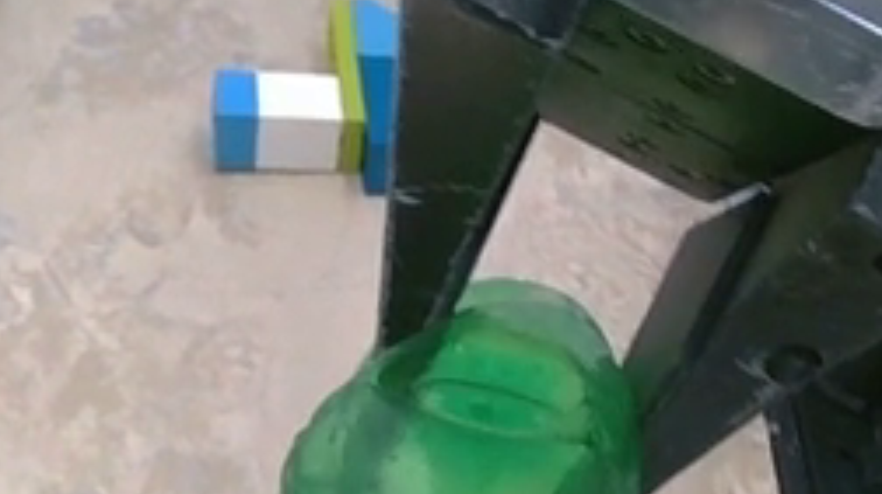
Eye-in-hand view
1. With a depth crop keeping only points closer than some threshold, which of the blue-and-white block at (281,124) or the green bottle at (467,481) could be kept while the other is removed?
the green bottle
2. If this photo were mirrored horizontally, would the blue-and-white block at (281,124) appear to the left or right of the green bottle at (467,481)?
right
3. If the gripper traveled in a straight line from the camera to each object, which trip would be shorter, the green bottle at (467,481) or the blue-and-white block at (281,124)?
the green bottle
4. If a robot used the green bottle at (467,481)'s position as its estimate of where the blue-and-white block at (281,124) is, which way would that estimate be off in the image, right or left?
right
